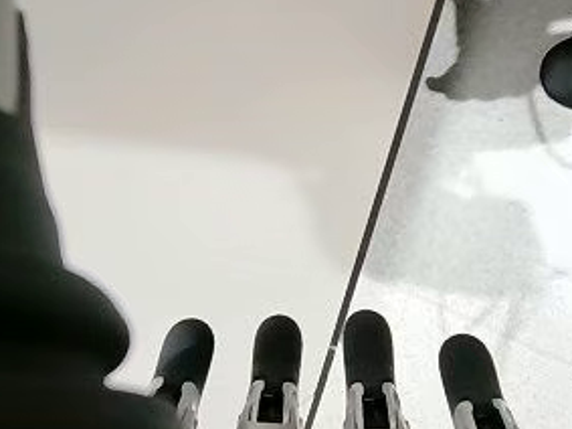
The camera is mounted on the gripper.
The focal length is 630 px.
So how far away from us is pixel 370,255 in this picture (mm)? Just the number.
638
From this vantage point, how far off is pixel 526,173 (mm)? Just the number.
563
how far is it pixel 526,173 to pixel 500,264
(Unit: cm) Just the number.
8.8
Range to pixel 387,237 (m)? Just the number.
0.627
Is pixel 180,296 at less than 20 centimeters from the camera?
no
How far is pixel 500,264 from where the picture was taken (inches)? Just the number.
23.1
